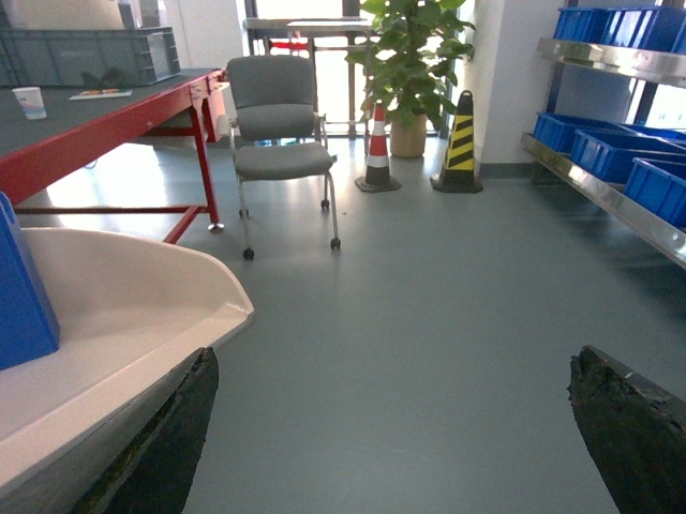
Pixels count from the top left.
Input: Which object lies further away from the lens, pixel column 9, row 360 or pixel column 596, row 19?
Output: Pixel column 596, row 19
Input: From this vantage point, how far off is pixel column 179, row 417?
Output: 3.2 inches
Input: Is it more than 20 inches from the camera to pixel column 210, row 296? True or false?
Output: False
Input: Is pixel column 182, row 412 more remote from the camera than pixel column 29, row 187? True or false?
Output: False
